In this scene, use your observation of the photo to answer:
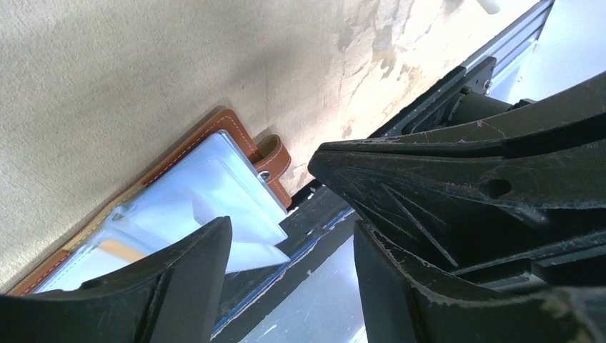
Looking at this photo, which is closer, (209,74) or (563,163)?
(563,163)

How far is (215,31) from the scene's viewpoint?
143 millimetres

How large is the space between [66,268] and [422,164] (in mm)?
161

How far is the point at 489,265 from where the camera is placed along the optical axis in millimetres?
118

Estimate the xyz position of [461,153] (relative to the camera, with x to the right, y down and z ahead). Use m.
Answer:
(0.060, -0.008, 0.119)

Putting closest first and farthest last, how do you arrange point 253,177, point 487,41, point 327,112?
point 253,177
point 327,112
point 487,41

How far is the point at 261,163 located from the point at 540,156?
0.137m

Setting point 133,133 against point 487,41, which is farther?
point 487,41

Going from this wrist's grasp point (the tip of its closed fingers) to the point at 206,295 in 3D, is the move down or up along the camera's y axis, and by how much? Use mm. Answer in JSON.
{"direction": "down", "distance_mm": 19}

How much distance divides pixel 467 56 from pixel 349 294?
36.6cm

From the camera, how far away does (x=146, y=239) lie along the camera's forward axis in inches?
6.34

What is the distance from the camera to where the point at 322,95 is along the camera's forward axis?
218mm

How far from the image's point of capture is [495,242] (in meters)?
0.118

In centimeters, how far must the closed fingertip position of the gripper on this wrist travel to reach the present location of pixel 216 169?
5.3

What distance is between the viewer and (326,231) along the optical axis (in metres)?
0.313

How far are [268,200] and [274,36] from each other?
0.311 ft

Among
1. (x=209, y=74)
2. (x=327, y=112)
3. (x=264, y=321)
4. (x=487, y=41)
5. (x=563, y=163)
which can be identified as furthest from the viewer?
(x=487, y=41)

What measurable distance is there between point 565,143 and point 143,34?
6.35 inches

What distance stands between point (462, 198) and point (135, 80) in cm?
13.8

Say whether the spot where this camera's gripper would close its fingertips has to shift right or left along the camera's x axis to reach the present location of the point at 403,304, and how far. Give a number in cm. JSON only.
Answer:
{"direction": "right", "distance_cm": 3.1}

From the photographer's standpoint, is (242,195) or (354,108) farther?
(354,108)

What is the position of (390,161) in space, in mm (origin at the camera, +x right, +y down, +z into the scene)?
(34, -5, 128)

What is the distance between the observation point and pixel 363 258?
0.118 m

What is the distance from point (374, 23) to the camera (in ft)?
0.718

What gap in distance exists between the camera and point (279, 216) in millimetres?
215

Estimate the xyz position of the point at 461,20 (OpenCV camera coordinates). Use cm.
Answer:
(15.6, -15.7, 31.0)

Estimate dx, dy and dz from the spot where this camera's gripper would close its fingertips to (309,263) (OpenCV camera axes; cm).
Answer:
(0.9, 6.9, 17.3)
